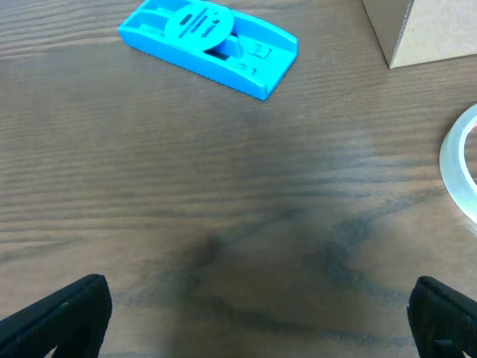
Input: Operator question: how far should I jog the arm left/right and up/down to center on the box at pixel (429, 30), in centimetres?
Output: Right by 11.5cm, then up by 6.7cm.
Input: What offset, measured in the gripper's frame, separates the fingertips from the blue case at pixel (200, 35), in centimetres?
Output: Left by 4.1cm, then up by 6.3cm, then forward by 18.8cm.
Input: Does the TCP fall short of the box after 30cm along its heading? Reply YES or NO.
Output: NO.
